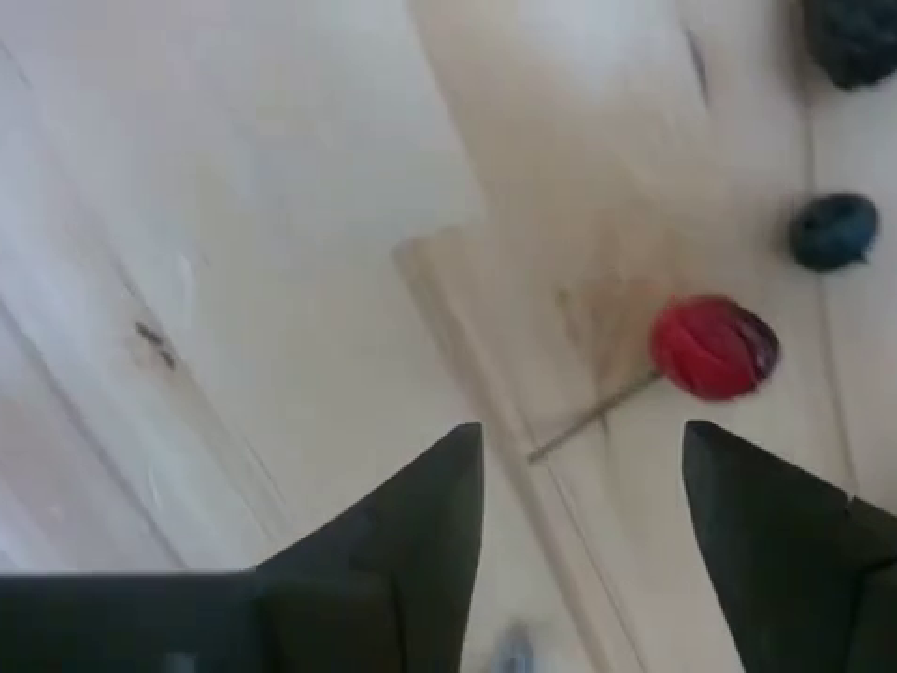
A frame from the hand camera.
> How much further along its pointing direction must the tool tip go to reach the level of the dark berry at x=871, y=36 (cm)? Digits only.
1.2
> Tell me the gap between the fingertips and the dark round fruit at x=834, y=227. Give it in cm. Digits only.
5.9
> As viewed from the wrist camera, by how much is the dark berry at x=871, y=36 above or below the gripper's line (cm)?
up 6.7
